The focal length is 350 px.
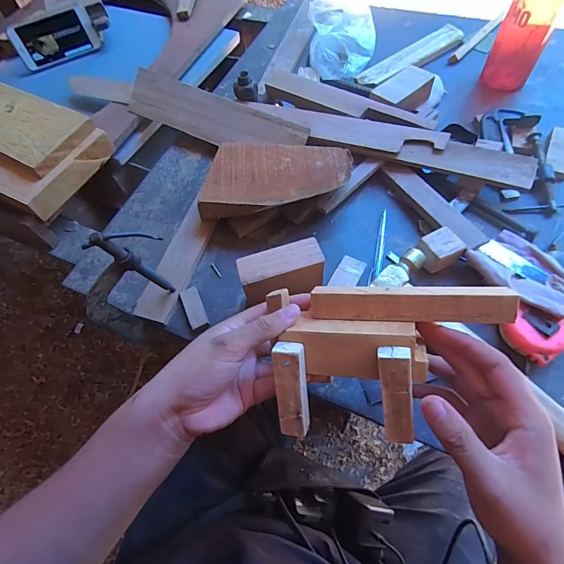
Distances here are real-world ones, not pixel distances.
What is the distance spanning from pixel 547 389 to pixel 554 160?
0.324m

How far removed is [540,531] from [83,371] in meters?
1.175

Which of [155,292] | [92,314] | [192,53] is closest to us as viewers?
[92,314]

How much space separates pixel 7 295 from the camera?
3.683 ft

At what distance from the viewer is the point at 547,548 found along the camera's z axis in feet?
0.710

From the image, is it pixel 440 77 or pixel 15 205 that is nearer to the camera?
pixel 15 205

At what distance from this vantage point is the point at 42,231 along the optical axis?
49.5 centimetres

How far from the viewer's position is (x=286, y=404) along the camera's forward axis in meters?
0.275

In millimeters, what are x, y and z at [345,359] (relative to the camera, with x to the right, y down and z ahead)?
(48, 59, 267)

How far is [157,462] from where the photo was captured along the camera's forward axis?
10.63 inches

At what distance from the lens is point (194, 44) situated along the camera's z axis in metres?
0.711

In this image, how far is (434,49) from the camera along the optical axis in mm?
622

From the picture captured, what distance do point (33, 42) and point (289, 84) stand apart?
1.758ft

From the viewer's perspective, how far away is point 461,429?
0.226 meters

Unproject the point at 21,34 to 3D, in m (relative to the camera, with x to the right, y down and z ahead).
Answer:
(-0.507, -0.481, 0.680)

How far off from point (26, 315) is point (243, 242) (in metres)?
0.965

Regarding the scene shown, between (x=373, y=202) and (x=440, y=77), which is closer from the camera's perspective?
(x=373, y=202)

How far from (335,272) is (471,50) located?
518 millimetres

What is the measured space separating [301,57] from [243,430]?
0.672m

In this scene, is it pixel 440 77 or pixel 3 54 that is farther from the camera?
pixel 3 54

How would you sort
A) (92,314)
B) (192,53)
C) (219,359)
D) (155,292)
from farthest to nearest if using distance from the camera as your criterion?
1. (192,53)
2. (155,292)
3. (92,314)
4. (219,359)

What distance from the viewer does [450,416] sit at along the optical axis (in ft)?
0.754

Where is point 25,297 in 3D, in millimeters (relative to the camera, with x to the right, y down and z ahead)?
(-800, 47, 1093)
